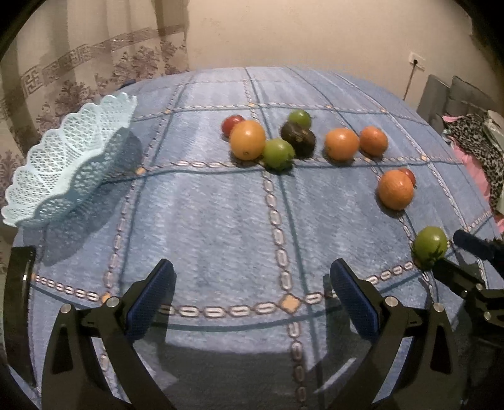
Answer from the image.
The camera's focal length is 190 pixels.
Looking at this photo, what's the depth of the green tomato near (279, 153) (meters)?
~0.163 meters.
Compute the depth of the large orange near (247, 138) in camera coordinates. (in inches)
~6.4 inches.
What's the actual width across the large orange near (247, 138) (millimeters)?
~33 millimeters.
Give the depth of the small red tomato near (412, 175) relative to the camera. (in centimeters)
~15.3 centimeters.
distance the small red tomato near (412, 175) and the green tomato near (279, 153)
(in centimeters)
~15.0 centimeters.
